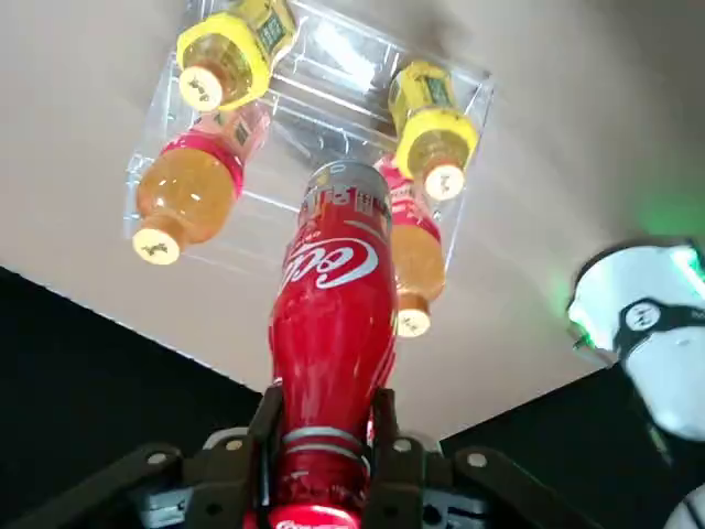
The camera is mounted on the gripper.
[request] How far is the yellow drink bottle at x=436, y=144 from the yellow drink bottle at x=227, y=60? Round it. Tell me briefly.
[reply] roughly 6 inches
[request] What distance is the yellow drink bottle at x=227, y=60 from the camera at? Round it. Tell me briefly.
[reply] The depth is 12 inches.
